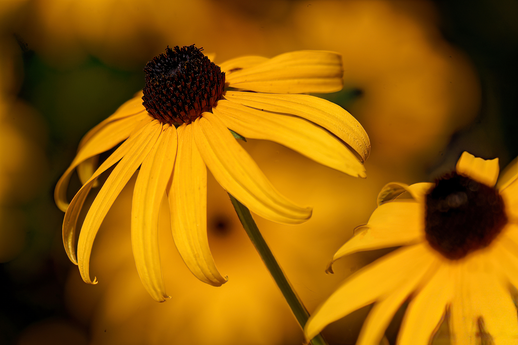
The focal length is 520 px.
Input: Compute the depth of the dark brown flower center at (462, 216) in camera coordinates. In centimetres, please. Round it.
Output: 10 cm
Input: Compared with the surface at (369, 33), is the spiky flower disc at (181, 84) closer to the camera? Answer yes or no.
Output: yes
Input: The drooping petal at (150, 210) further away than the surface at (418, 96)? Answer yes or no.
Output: no
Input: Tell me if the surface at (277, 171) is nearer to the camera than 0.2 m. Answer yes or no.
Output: yes
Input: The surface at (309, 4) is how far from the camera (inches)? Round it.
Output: 6 in
